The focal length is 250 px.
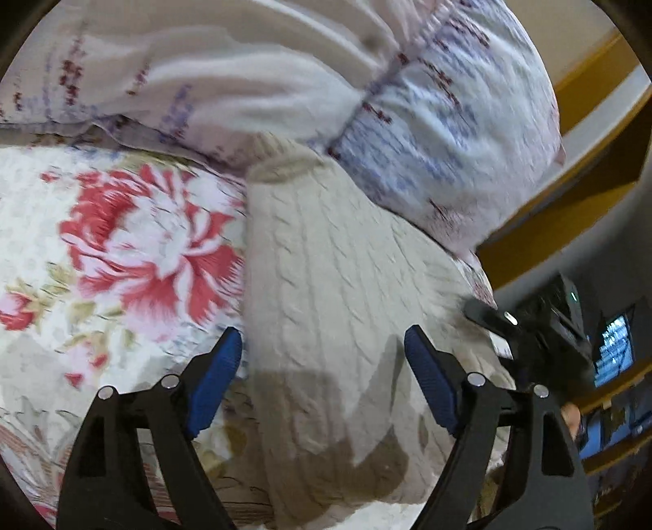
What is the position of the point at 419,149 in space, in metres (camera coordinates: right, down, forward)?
(0.104, -0.129, 0.239)

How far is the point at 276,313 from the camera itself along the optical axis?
4.61 inches

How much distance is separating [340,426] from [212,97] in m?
0.20

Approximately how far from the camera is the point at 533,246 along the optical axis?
45.72 inches

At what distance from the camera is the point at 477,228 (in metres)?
0.36

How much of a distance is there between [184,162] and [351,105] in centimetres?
14.8

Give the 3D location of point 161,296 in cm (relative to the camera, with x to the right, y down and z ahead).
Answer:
(-8.0, 1.4, 10.4)

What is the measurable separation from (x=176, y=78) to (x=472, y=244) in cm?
48.0

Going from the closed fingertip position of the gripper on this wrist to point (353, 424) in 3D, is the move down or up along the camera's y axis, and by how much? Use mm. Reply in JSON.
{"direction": "down", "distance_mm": 37}

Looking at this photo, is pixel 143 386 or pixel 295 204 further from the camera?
pixel 295 204

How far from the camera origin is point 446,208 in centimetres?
31.7

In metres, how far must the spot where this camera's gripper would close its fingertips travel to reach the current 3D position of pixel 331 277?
0.03

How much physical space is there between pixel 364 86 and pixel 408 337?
0.21 metres

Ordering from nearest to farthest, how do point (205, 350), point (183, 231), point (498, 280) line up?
point (205, 350) < point (183, 231) < point (498, 280)

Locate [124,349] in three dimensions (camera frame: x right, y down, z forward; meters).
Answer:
(-0.087, 0.036, 0.079)

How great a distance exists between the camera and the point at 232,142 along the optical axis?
15.0 cm

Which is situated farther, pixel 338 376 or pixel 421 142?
pixel 421 142

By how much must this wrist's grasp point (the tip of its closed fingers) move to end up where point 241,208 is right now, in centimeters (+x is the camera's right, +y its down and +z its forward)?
(-5.8, -7.6, 3.6)

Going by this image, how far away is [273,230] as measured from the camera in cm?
14.3

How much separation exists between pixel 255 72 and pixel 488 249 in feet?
5.72

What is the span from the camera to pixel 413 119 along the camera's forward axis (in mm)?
214

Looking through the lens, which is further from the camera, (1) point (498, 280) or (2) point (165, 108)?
(1) point (498, 280)

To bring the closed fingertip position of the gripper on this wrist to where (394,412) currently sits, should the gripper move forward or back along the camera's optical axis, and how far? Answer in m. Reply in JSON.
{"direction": "back", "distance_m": 0.023}

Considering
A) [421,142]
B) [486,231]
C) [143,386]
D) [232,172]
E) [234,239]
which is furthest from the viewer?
[486,231]

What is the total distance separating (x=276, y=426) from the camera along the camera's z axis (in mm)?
93

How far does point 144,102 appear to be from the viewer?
0.332ft

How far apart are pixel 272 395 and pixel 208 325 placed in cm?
4.7
